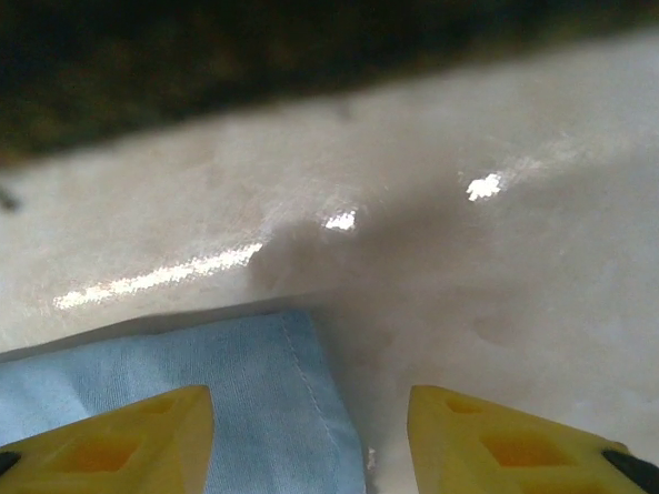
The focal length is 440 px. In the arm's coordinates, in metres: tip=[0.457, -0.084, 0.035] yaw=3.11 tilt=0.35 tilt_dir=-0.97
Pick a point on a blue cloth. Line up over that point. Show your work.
Blue cloth: at (287, 443)
Where the gripper would land: (322, 377)
Gap right in the picture ≈ -0.008 m
Gap up in the picture ≈ -0.018 m
Picture right, in the arm's axes = (cos(yaw), sin(yaw)) = (cos(3.11), sin(3.11)) = (-1.000, 0.032)
Picture up, in the arm's axes = (-sin(yaw), cos(yaw)) = (-0.032, -1.000)
Move = gap right × picture right + gap up × picture up = -0.008 × (-1.000, 0.032) + (-0.018) × (-0.032, -1.000) = (0.009, 0.018) m
Goal = tip + move = (0.457, -0.084) + (0.009, 0.018) = (0.466, -0.066) m
Distance to move = √(0.009² + 0.018²) = 0.02012 m
Lined up already (within 0.02 m)? 0.02012 ≥ 0.02, so no
